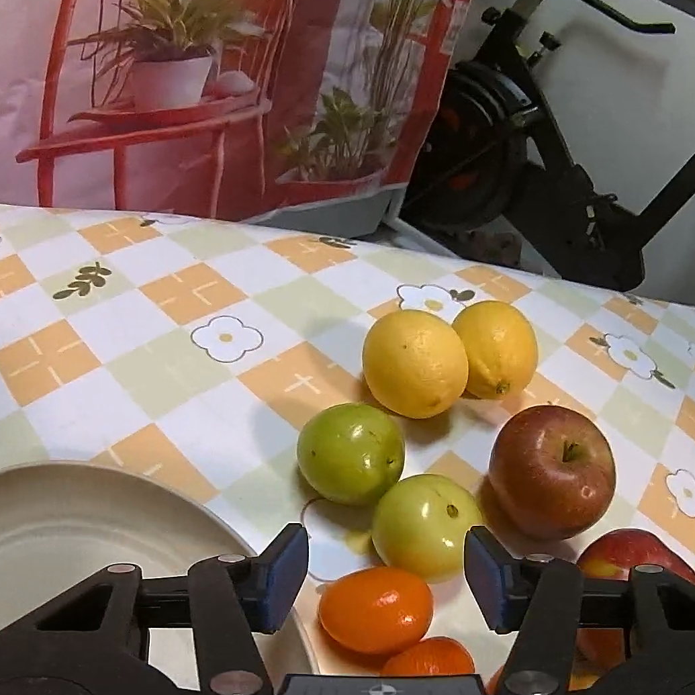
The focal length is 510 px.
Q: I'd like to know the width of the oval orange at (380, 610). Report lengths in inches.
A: 1.7
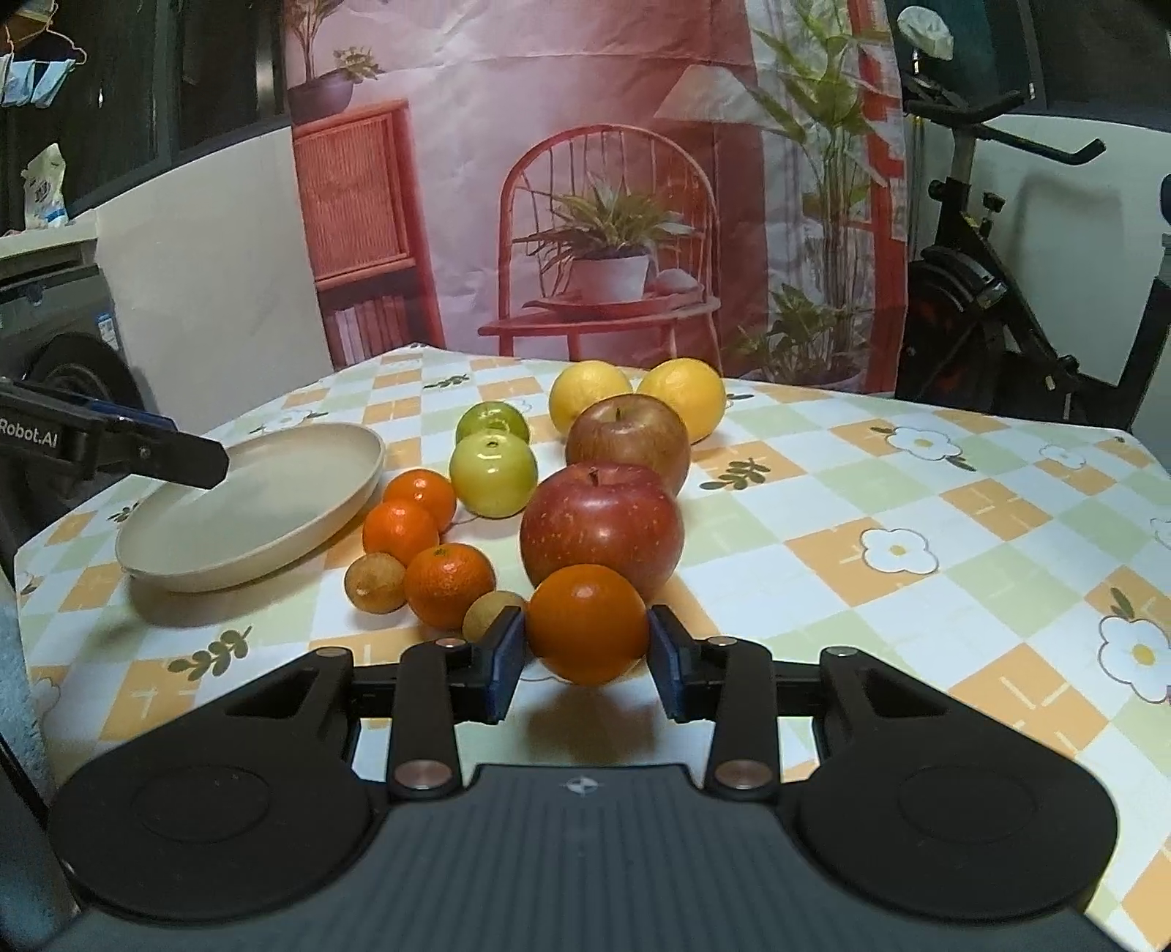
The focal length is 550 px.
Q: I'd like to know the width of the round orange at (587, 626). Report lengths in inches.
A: 1.2
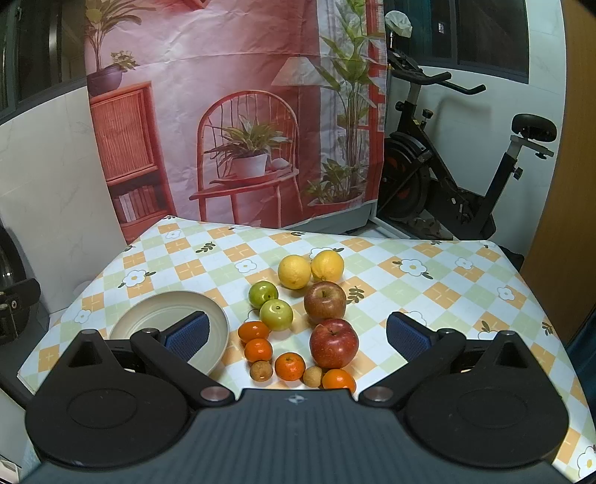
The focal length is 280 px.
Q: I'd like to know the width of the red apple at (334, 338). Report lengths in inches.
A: 2.3
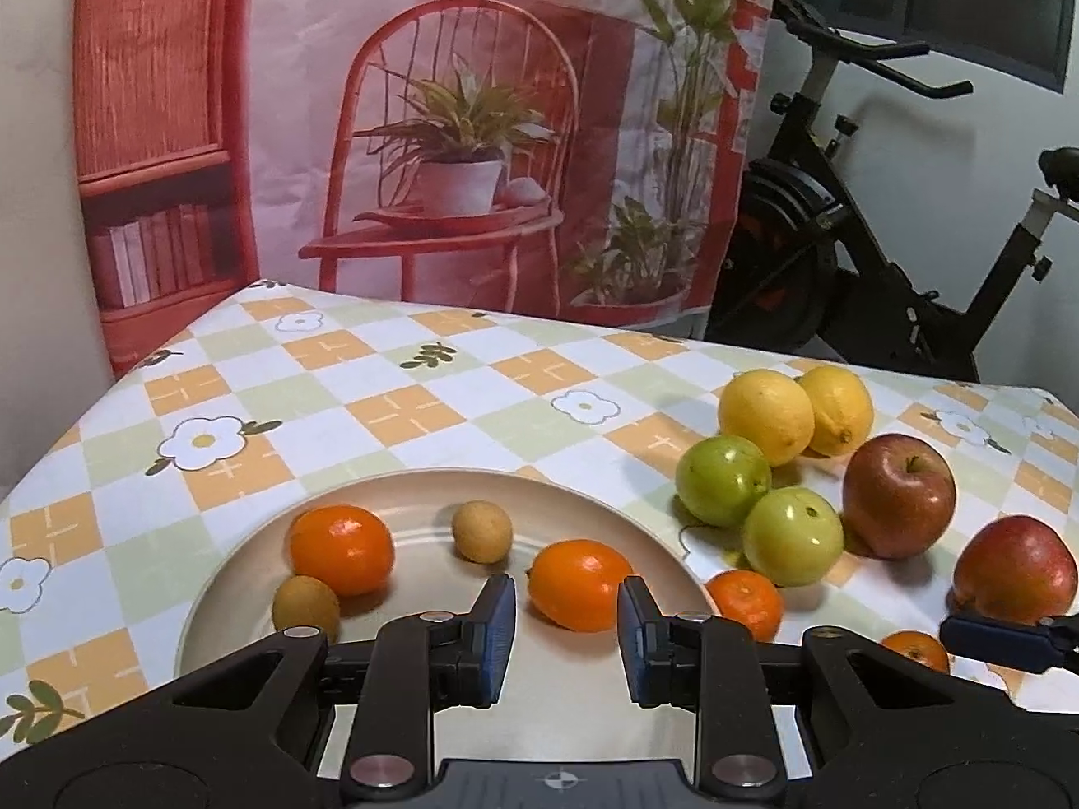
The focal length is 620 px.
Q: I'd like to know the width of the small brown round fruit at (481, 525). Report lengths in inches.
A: 1.0
